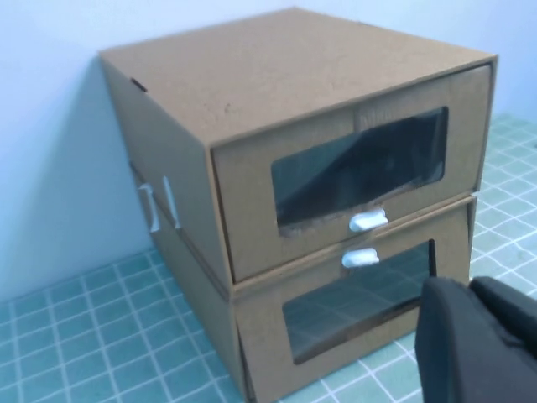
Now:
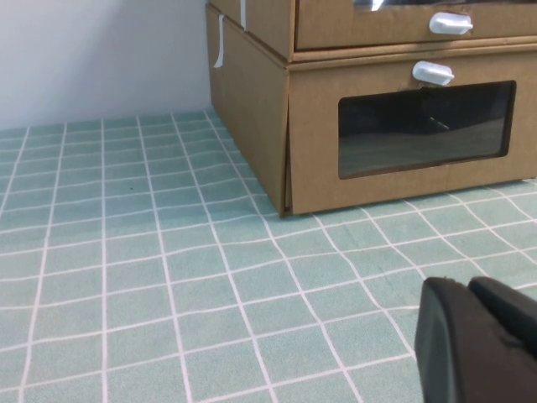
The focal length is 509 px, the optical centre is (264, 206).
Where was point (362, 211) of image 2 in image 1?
[322, 383]
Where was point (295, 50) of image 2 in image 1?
[234, 283]
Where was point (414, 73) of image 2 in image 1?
[344, 263]
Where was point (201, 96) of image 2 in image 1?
[142, 239]
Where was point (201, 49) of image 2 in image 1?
[134, 200]
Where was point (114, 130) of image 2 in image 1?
[62, 304]
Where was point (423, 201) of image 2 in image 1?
[373, 356]
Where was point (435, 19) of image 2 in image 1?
[353, 221]
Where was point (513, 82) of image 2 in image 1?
[432, 240]
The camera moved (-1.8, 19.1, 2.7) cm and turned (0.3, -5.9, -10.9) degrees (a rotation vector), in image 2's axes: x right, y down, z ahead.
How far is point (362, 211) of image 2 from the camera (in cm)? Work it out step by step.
Same point in image 1: (322, 383)
Lens distortion: small
With the camera's turn undone = (322, 383) rotated by (-0.3, 5.9, 10.9) degrees = (340, 401)
Shift in y = 401 - 211 = 190 px
Pixels from centre = 401 - 206 = 195 px
Depth = (focal length × move down - pixels from centre × move ahead) / shift = (509 × 19.1 - 195 × 2.7) / 190 = (9721.9 - 526.5) / 190 = 9195.4 / 190 = 48.4 cm
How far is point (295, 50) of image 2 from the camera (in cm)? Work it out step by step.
Same point in image 1: (234, 283)
Lens distortion: small
With the camera's turn undone = (234, 283) rotated by (-0.3, 5.9, 10.9) degrees = (272, 283)
Shift in y = 283 - 50 = 233 px
Pixels from centre = 283 - 206 = 77 px
Depth = (focal length × move down - pixels from centre × move ahead) / shift = (509 × 19.1 - 77 × 2.7) / 233 = (9721.9 - 207.9) / 233 = 9514 / 233 = 40.8 cm
